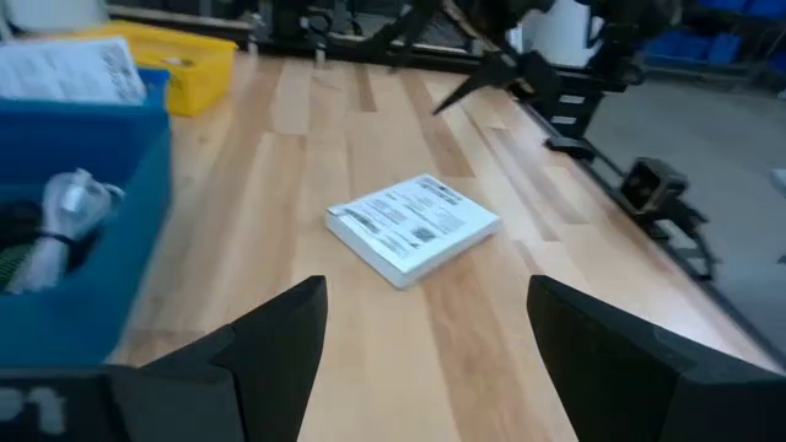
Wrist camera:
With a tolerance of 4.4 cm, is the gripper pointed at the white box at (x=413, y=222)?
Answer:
no
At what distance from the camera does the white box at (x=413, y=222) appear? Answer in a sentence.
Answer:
The estimated depth of the white box at (x=413, y=222) from the camera is 33.3 cm.
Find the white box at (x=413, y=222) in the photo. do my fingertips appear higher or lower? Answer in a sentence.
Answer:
The fingertips are lower in the photo.
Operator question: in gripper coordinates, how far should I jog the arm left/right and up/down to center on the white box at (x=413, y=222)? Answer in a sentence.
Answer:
The in-plane displacement from the gripper axis to the white box at (x=413, y=222) amounts to 0.3 cm right and 5.7 cm down.
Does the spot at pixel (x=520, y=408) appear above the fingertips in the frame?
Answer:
No.
